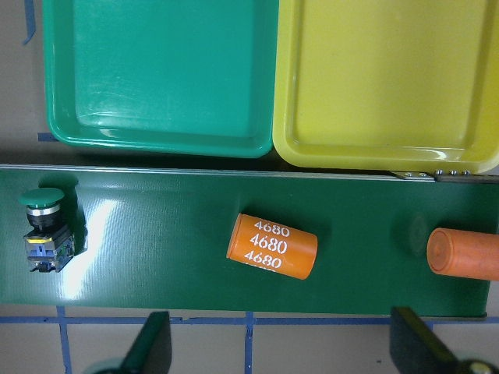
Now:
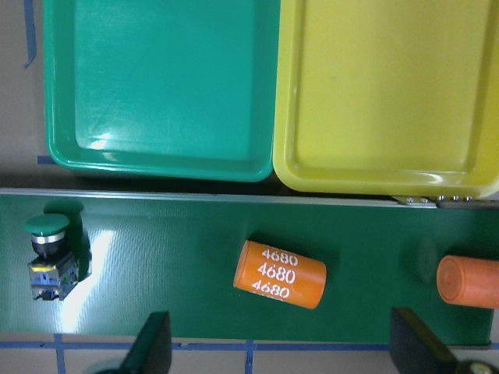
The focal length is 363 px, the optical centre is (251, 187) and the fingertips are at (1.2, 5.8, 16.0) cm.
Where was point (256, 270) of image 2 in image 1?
[248, 240]
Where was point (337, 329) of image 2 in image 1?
[329, 299]
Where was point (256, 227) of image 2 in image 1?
[250, 200]
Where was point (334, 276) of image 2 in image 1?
[325, 247]
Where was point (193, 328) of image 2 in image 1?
[190, 300]
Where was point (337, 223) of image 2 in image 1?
[331, 196]
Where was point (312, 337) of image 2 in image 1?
[306, 309]
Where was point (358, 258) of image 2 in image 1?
[349, 230]
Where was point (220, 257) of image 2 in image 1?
[213, 230]
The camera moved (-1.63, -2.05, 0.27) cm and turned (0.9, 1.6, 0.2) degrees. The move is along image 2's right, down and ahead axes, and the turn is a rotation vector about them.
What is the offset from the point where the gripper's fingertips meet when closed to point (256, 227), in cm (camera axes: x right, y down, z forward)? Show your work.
In image 1: (250, 200)
Lens distortion: small
Without the rotation = (250, 200) rotated by (-0.9, -1.6, -0.2) degrees = (240, 206)
Disparity in y = 206 − 227 = -21 px
Pixels from centre = 206 − 187 = 19 px
Depth = (focal length × move down − pixels from centre × move ahead) / disparity = (363 × (-2.05) − 19 × 0.27) / (-21) = (-744.15 − 5.13) / (-21) = -749.28 / (-21) = 35.7 cm
Right of the camera = (x − centre x) × depth / focal length = (256 − 251) × 35.7 / 363 = 0.5 cm
Down from the camera = (y − centre y) × depth / focal length = (227 − 187) × 35.7 / 363 = 3.9 cm
Offset = (right, down, depth) − fingertips = (0.5, 3.9, 35.7) − (1.2, 5.8, 16.0) = (-0.7, -1.9, 19.7) cm
Between the fingers? no
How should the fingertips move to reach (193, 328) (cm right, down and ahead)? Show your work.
In image 1: (190, 300)
Lens distortion: small
Without the rotation = (190, 300) rotated by (-0.9, -1.6, -0.2) degrees = (180, 307)
Disparity in y = 307 − 328 = -21 px
Pixels from centre = 307 − 187 = 120 px
Depth = (focal length × move down − pixels from centre × move ahead) / disparity = (363 × (-2.05) − 120 × 0.27) / (-21) = (-744.15 − 32.4) / (-21) = -776.55 / (-21) = 37.0 cm
Right of the camera = (x − centre x) × depth / focal length = (193 − 251) × 37.0 / 363 = -5.9 cm
Down from the camera = (y − centre y) × depth / focal length = (328 − 187) × 37.0 / 363 = 14.4 cm
Offset = (right, down, depth) − fingertips = (-5.9, 14.4, 37.0) − (1.2, 5.8, 16.0) = (-7.1, 8.6, 21.0) cm
Between the fingers? no
